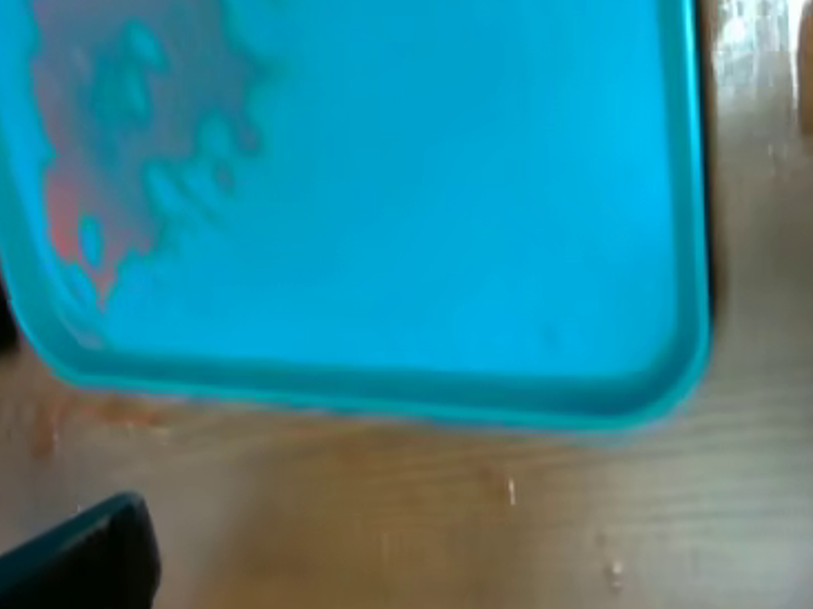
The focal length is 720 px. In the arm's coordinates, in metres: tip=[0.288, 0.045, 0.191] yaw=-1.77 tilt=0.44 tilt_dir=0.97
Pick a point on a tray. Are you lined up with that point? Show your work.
Tray: at (323, 85)
Going straight down, the gripper lands at: (706, 245)
Offset right in the picture ~ -0.169 m
Offset up in the picture ~ 0.055 m
Picture right, in the arm's axes = (cos(yaw), sin(yaw)) = (cos(-1.77), sin(-1.77)) = (-0.198, -0.980)
Picture up, in the arm's axes = (-sin(yaw), cos(yaw)) = (0.980, -0.198)
Move = offset right * picture right + offset up * picture up = -0.169 * (-0.198, -0.980) + 0.055 * (0.980, -0.198) = (0.087, 0.155) m
Goal = tip + move = (0.288, 0.045) + (0.087, 0.155) = (0.375, 0.200) m
Length of the move = sqrt(0.087**2 + 0.155**2) = 0.178 m
Lined up (within 0.02 m)? 0.178 >= 0.02, so no
